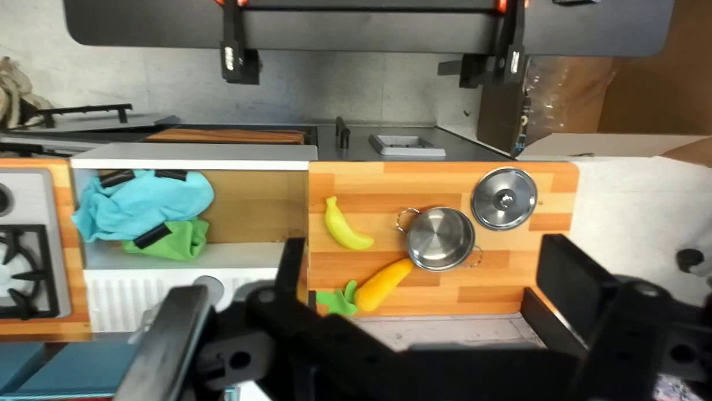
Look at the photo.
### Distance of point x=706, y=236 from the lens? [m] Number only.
1.283

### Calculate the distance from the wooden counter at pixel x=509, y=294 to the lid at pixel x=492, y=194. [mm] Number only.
172

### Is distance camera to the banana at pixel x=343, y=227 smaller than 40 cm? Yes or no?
No

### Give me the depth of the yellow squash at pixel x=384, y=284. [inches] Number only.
24.8

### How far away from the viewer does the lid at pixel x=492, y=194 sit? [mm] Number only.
624

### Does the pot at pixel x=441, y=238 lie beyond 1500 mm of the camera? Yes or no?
No

